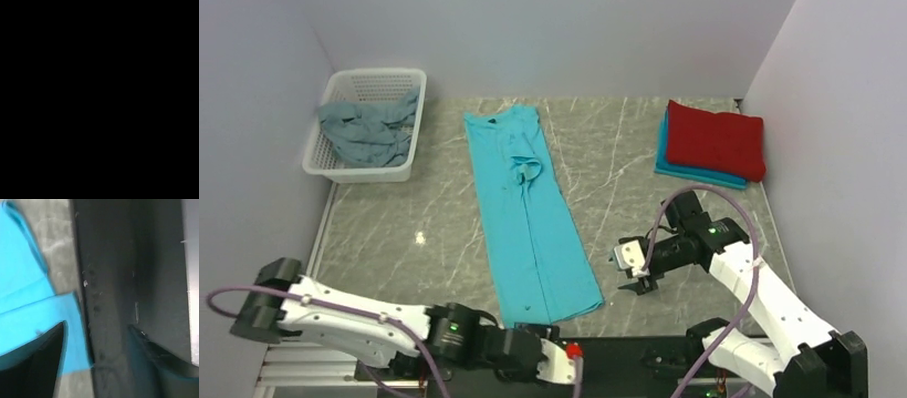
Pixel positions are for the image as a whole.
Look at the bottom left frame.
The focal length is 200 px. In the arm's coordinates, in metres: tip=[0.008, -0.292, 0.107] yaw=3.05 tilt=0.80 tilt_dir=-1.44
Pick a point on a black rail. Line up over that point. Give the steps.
Black rail: at (115, 255)
Going straight down, the gripper lands at: (117, 310)
Gap right in the picture ≈ -0.003 m
Gap up in the picture ≈ 0.062 m
Picture right, in the arm's axes = (cos(yaw), sin(yaw)) = (cos(3.05), sin(3.05)) = (-0.996, 0.091)
Picture up, in the arm's axes = (-sin(yaw), cos(yaw)) = (-0.091, -0.996)
Move = gap right * picture right + gap up * picture up = -0.003 * (-0.996, 0.091) + 0.062 * (-0.091, -0.996) = (-0.003, -0.062) m
Target = tip + move = (0.008, -0.292) + (-0.003, -0.062) = (0.005, -0.354) m
Length of the move = sqrt((-0.003)^2 + (-0.062)^2) = 0.062 m
Lined up before moving (within 0.02 m)? 0.062 >= 0.02, so no
